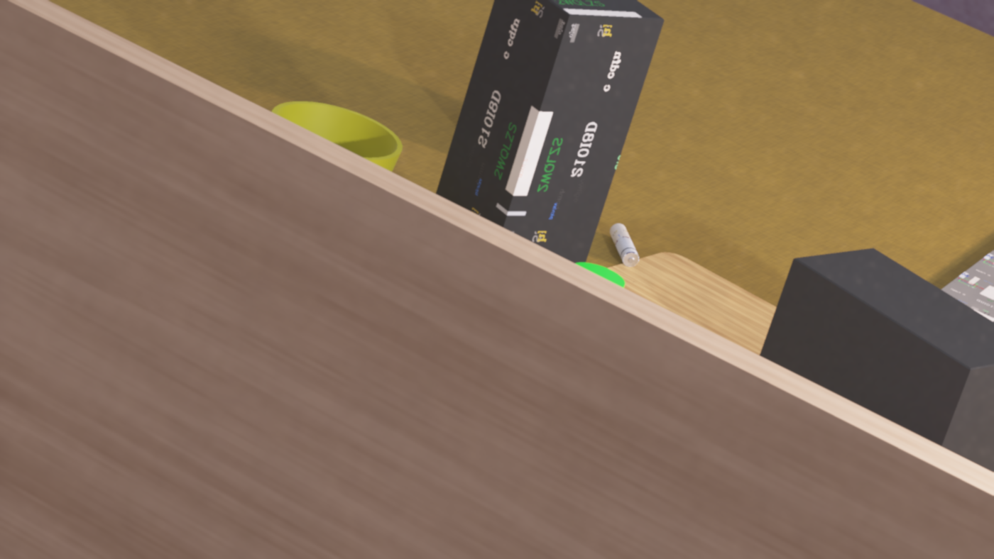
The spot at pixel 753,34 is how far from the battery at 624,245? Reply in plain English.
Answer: distance from the battery at 624,245 to the spot at pixel 753,34 is roughly 0.57m
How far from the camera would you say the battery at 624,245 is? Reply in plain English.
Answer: Measured from the camera, the battery at 624,245 is 2.06m away.
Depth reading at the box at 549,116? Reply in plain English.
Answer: Relative to the camera, the box at 549,116 sits at a depth of 1.82m.
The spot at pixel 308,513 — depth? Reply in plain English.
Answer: From the lens, the spot at pixel 308,513 is about 1.40m away.
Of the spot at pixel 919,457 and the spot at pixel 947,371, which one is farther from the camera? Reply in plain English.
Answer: Looking at the spot at pixel 947,371 and the spot at pixel 919,457, the one further back is the spot at pixel 947,371.
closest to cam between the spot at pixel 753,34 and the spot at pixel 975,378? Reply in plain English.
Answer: For the spot at pixel 753,34 versus the spot at pixel 975,378, closer to the camera is the spot at pixel 975,378.
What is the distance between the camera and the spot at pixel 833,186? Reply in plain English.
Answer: The photo places the spot at pixel 833,186 at a depth of 2.31m.
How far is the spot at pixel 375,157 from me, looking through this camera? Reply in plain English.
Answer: The spot at pixel 375,157 lies at roughly 1.91m from the camera.
